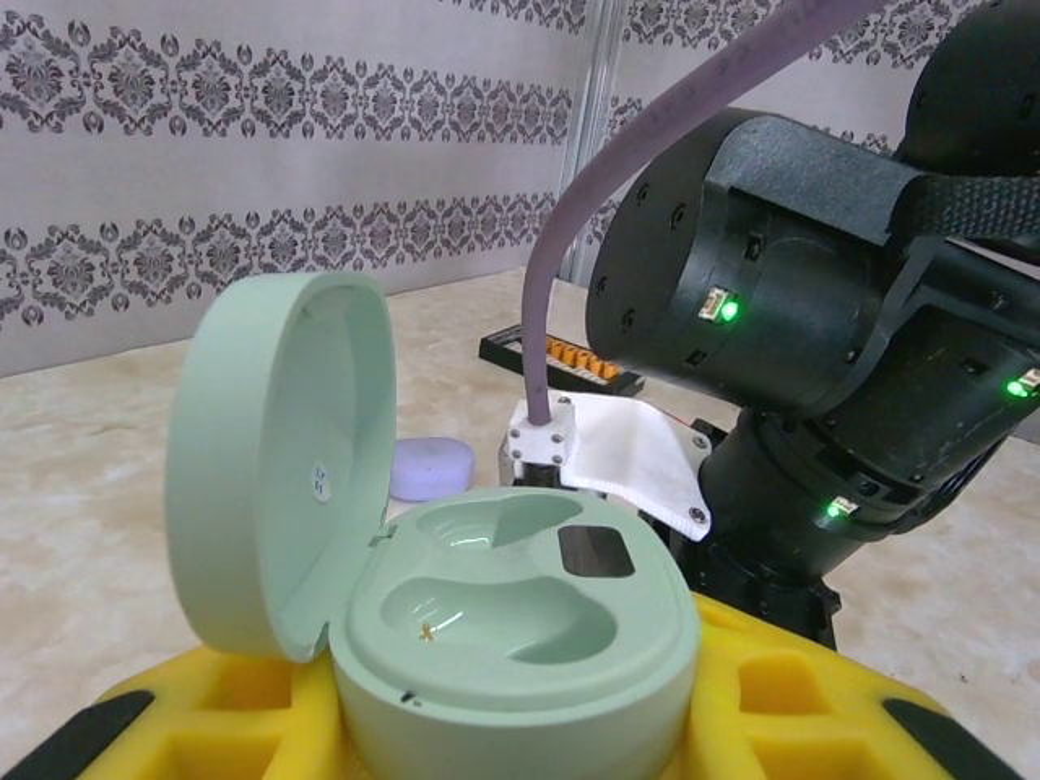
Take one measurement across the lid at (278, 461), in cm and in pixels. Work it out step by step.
True size: about 3.6 cm
Edges: (257, 655), (300, 274)
Size in pixels = sqrt((300 - 257)^2 + (655 - 274)^2) = 383 px
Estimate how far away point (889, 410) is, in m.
0.17
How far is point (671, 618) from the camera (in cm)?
6.5
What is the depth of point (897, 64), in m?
0.65
